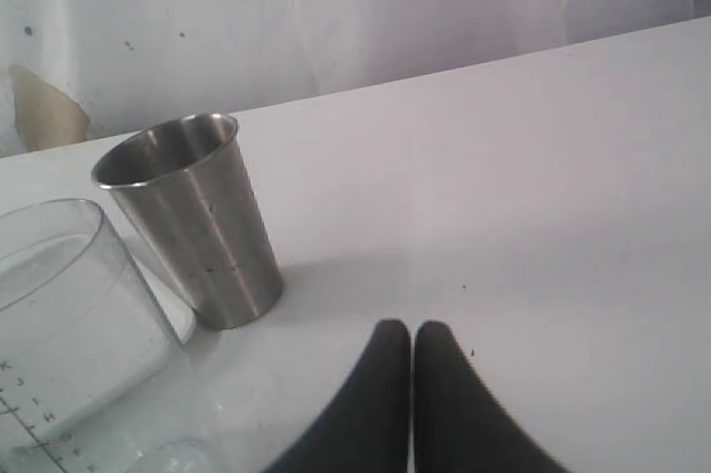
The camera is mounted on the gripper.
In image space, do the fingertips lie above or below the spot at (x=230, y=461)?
Above.
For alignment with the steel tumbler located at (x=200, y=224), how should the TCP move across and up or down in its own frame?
Left: 12.8 cm, down: 7.3 cm.
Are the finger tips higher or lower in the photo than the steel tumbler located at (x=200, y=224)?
Lower.
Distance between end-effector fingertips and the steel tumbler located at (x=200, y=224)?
Approximately 31.5 cm.
